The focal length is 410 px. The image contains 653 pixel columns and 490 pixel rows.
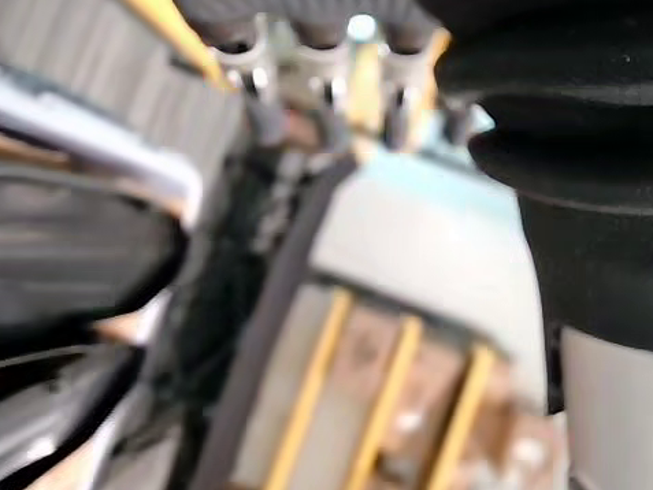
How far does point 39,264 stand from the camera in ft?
1.073

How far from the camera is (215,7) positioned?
9.8 cm

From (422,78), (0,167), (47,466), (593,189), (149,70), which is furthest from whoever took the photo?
(149,70)

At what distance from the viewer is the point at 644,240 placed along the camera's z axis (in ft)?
0.224

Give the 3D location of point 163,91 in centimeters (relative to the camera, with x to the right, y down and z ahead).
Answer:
(-47.9, -45.7, 124.1)

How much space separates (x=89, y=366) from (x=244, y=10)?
1.353ft

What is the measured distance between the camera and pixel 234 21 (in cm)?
10.3

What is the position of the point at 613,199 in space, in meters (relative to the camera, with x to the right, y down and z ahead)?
(0.043, -0.007, 0.060)

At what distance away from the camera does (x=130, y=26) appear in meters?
1.021

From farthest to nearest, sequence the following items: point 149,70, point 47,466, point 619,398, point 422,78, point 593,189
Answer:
point 149,70
point 47,466
point 422,78
point 619,398
point 593,189

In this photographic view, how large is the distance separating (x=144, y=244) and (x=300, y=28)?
0.387 metres

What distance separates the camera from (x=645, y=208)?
0.193 ft

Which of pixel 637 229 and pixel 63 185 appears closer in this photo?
pixel 637 229

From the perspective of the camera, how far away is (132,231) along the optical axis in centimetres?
41.5

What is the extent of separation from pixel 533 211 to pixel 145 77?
4.169 ft

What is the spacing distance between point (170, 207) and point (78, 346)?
166mm

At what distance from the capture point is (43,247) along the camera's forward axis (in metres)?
0.322

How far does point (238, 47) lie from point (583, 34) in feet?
0.302

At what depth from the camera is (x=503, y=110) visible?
7.1 centimetres

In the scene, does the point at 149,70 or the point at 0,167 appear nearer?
the point at 0,167

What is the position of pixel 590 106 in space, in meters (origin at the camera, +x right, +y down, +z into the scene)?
(0.039, -0.020, 0.059)

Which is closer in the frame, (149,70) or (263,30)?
(263,30)

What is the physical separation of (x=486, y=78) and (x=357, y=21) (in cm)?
5.1
